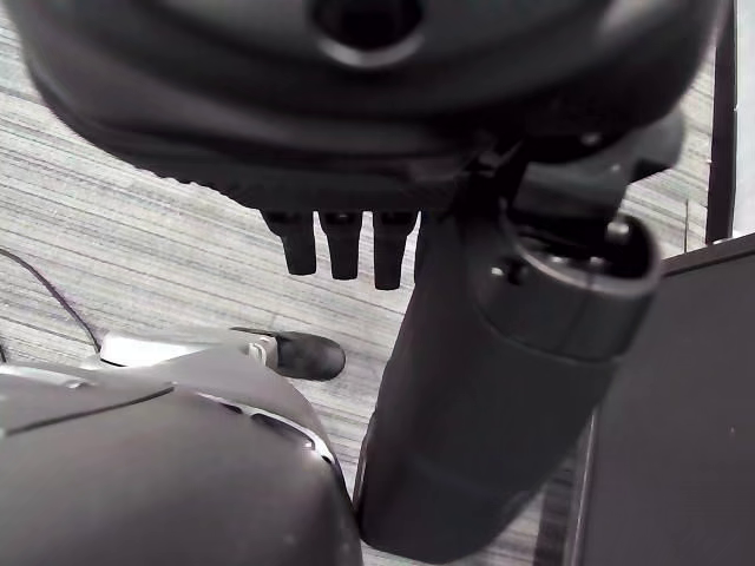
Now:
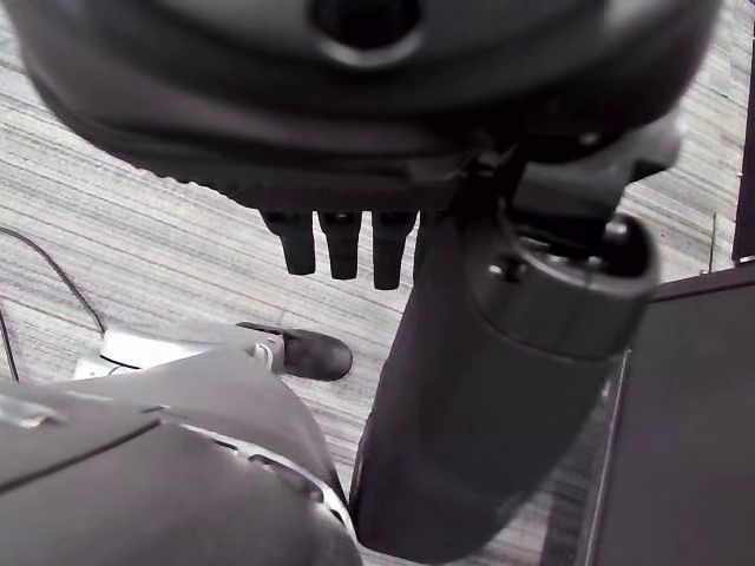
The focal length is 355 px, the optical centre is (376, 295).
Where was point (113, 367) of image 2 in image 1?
hidden
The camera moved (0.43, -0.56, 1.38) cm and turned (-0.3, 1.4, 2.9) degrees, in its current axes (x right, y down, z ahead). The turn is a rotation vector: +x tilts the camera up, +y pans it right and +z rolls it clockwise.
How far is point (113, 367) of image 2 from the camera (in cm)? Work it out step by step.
Match in image 1: hidden, so can't triangulate
Depth ≈ 37.2 cm
